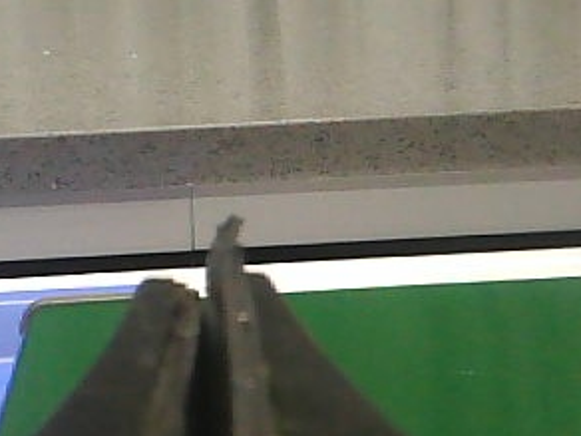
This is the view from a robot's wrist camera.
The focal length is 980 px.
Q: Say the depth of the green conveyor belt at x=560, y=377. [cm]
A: 39.5 cm
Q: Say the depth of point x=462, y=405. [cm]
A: 37.8 cm
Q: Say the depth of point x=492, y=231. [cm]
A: 65.1 cm
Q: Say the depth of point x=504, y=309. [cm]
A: 44.1 cm
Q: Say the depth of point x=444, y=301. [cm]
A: 44.7 cm
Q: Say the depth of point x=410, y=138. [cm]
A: 61.3 cm
